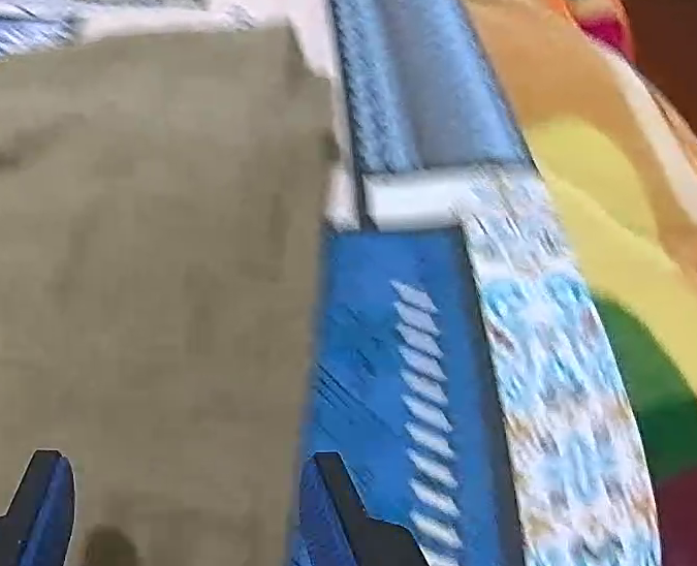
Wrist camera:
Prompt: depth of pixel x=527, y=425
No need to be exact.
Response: ~19 cm

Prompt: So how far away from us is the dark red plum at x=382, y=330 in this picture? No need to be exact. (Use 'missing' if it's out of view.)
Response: missing

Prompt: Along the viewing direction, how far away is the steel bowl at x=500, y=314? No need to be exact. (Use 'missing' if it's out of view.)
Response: missing

